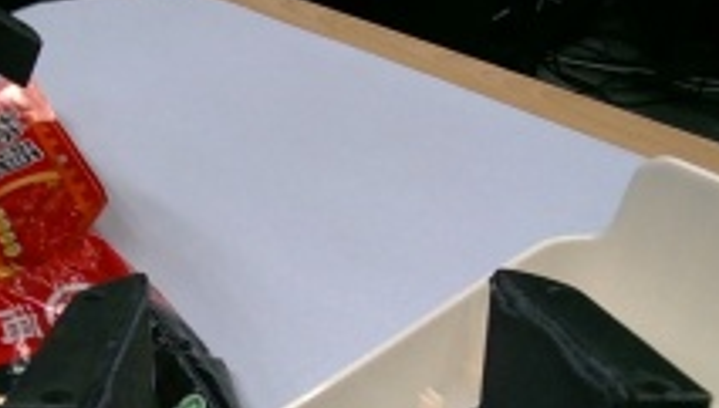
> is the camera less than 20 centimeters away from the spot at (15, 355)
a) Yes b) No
b)
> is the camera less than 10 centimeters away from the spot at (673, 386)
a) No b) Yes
b)
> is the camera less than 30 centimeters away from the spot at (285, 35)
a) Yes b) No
b)
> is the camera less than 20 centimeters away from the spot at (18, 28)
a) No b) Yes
a)
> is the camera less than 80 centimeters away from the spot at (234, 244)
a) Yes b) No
a)
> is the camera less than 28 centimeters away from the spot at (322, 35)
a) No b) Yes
a)
